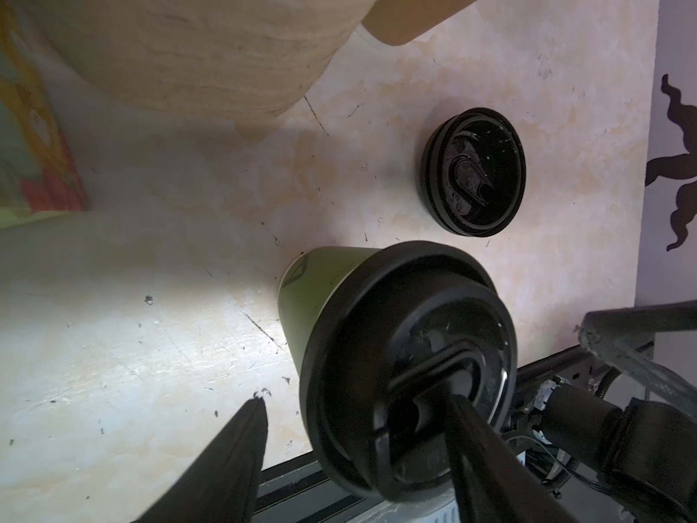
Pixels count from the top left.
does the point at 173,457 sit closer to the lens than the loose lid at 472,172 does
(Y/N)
Y
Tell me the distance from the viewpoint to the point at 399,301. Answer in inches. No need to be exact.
3 in
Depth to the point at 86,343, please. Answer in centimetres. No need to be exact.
15 cm
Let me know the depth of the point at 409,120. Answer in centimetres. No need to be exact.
23 cm
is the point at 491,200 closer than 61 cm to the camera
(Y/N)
Y
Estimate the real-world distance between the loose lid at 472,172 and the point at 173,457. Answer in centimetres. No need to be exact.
28 cm
